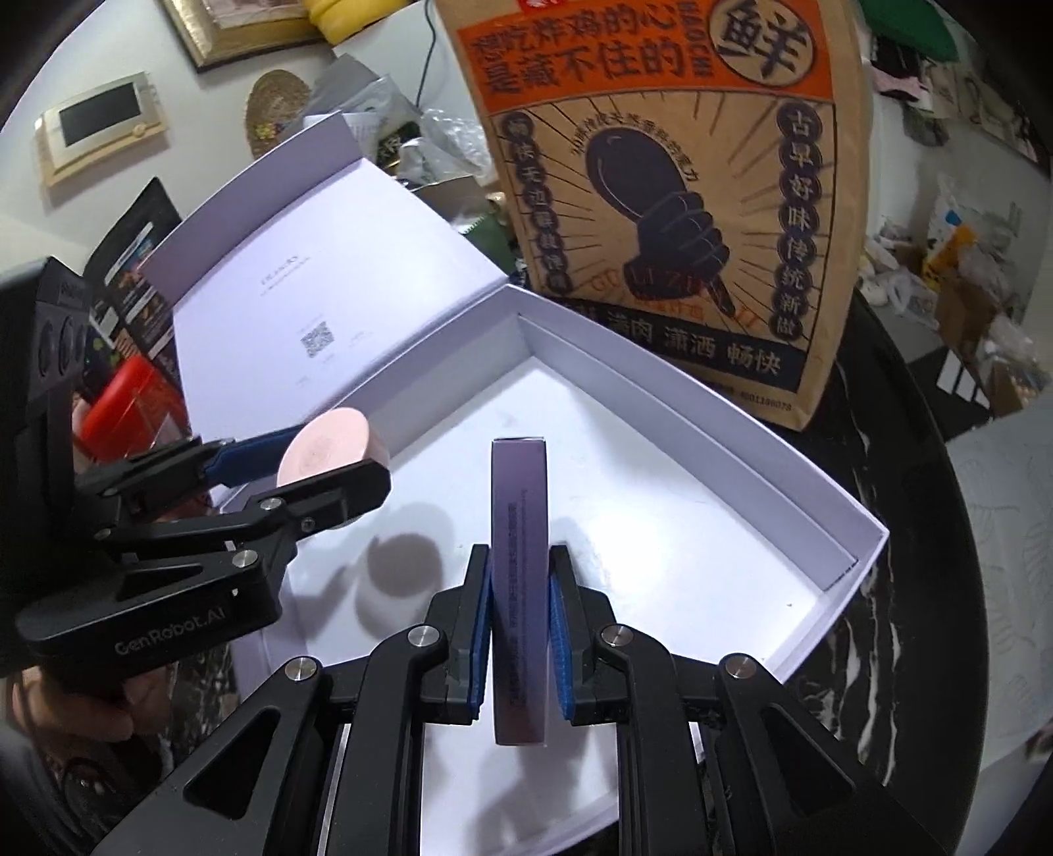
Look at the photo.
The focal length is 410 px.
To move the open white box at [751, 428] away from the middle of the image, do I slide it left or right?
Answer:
right
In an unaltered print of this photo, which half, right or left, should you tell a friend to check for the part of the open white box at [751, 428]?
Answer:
right
